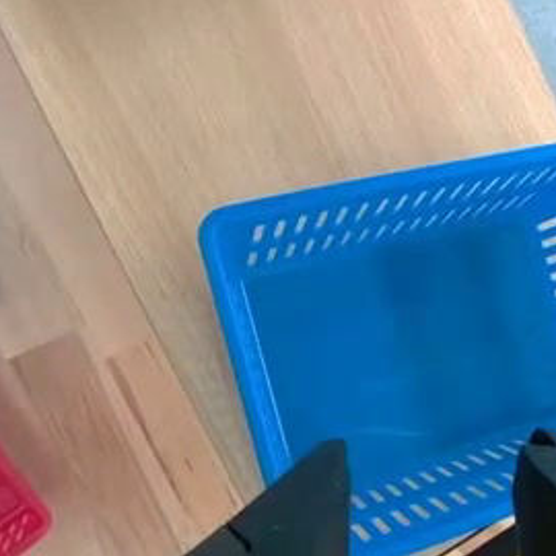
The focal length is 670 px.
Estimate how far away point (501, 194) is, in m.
0.246
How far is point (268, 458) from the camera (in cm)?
19.9
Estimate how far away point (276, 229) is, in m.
0.212
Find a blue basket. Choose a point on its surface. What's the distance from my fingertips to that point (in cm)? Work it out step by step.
Where the fingertips would meet: pixel (435, 465), depth: about 10.9 cm
Blue basket: pixel (445, 340), depth: about 26.9 cm
Ahead = object depth - fingertip depth = 26.9 - 10.9 = 16.0 cm
Right of the fingertips: about 2.0 cm
Down from the fingertips: about -2.3 cm
Straight-line distance = sqrt(ahead^2 + right^2 + down^2) = sqrt(16.0^2 + 2.0^2 + (-2.3)^2) = 16.3 cm
